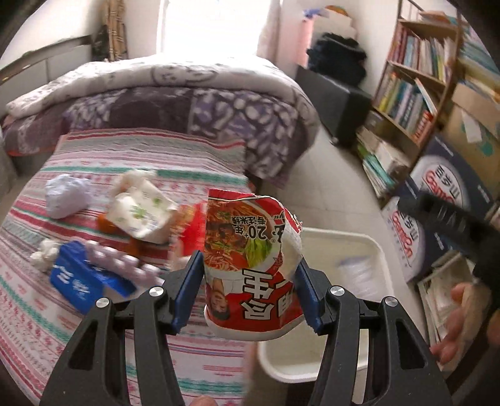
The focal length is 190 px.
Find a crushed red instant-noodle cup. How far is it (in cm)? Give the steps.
Location: (252, 265)
Edges: (203, 265), (298, 263)
Span in pixels = √((298 − 203)² + (265 − 263)²) = 95 px
Physical span ≈ 5.1 cm
Depth = focal length × physical span / span in pixels = 190 × 5.1 / 95 = 10.2 cm
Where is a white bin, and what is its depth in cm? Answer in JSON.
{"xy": [353, 250], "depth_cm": 31.1}
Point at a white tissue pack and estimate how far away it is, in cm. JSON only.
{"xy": [141, 212], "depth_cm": 22.7}
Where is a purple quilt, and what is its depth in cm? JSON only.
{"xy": [187, 103], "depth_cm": 43.0}
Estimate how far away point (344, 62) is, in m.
1.117
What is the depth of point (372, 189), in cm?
87.7
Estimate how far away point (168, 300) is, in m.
0.070
